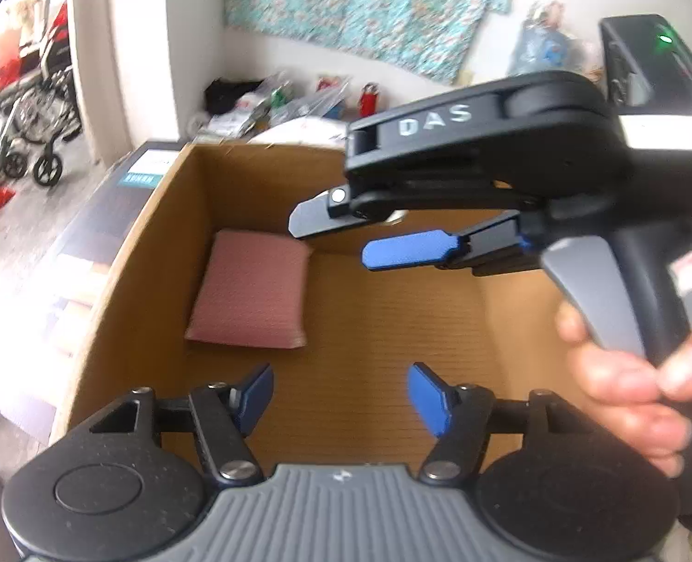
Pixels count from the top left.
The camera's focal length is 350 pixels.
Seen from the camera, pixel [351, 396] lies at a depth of 24 centimetres.
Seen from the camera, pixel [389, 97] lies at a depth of 174 centimetres.
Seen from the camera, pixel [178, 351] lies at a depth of 23 centimetres.
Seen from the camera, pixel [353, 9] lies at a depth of 132 centimetres.
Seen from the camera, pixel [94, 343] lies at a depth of 13 centimetres.
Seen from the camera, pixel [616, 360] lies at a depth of 8 centimetres.
